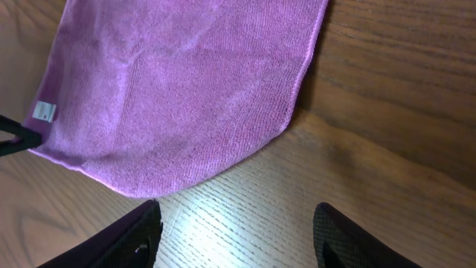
> Does the cloth seen at (x=178, y=97) lie on the left-hand or right-hand side of the gripper?
left
> I want to know how far the cloth seen at (x=178, y=97) is from the camera. Report lengths in mm. Number only.
216
> How far up or down in the gripper frame must the TCP shift to be aligned with the cloth seen at (x=178, y=97) in mm?
11 up
